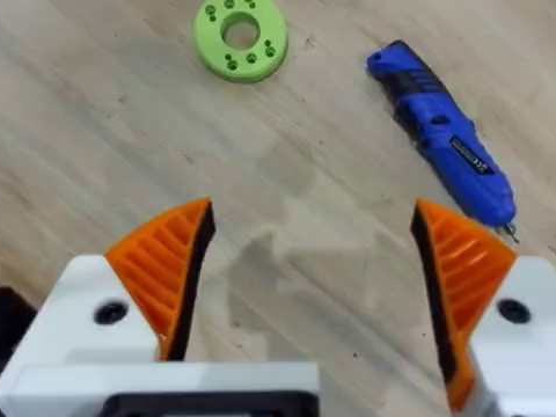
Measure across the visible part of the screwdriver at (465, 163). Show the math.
Real size ≈ 22.4 cm
Opposite edges: (382, 48), (515, 232)
Size in the image = √((515 − 382)² + (232 − 48)²) = 227 px
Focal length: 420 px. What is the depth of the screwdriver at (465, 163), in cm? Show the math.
Distance from the camera = focal length × real size / size in the image = 420 × 22.4 / 227 = 41.4 cm
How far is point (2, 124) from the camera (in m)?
0.404
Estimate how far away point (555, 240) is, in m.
0.429
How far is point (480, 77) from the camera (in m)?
0.436
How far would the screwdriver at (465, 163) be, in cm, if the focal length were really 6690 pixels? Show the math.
Distance from the camera = focal length × real size / size in the image = 6690 × 22.4 / 227 = 660.2 cm
